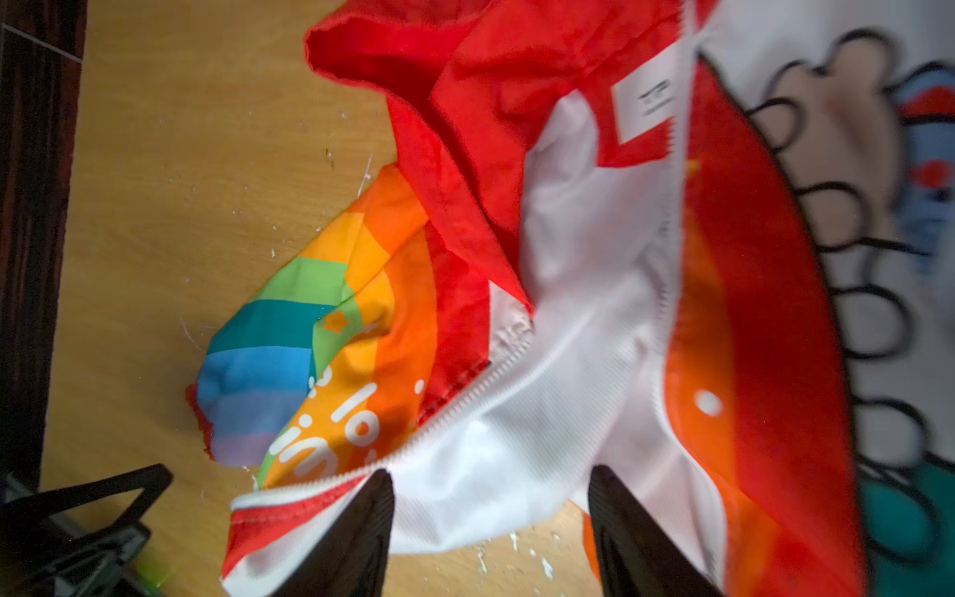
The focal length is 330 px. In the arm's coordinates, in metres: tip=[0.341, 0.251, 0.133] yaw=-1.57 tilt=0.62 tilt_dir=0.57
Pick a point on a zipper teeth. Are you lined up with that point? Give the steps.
Zipper teeth: pixel (316, 486)
Spot straight below the gripper: (545, 398)
Error right in the image ~ -0.114 m
Error up in the image ~ -0.042 m
Image right, in the arm's axes = (cos(yaw), sin(yaw)) = (cos(-1.57), sin(-1.57)) = (0.001, -1.000)
Image up, in the arm's axes = (-sin(yaw), cos(yaw)) = (1.000, 0.001)
Move = error right * image right + error up * image up = -0.114 * (0.001, -1.000) + (-0.042) * (1.000, 0.001) = (-0.042, 0.114) m
New position = tip + move = (0.341, 0.251) + (-0.042, 0.114) = (0.299, 0.365) m
Length of the move = sqrt((-0.042)**2 + 0.114**2) = 0.121 m
Lined up (within 0.02 m)? 0.121 >= 0.02, so no
